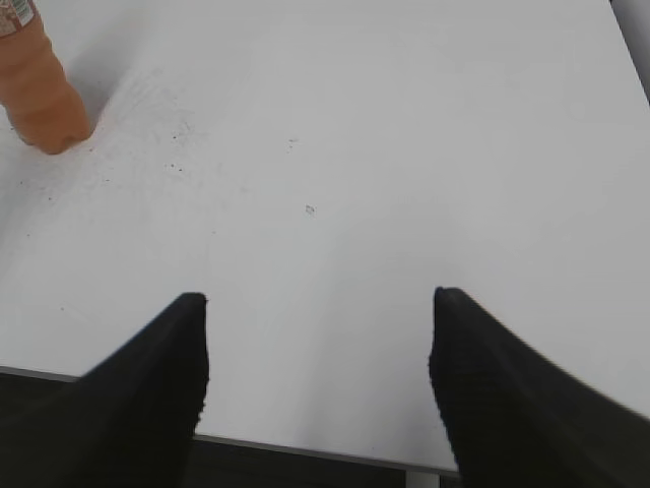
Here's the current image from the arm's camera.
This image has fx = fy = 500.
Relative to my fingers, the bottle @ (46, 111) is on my left.
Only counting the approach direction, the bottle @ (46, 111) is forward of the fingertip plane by 13.0 in.
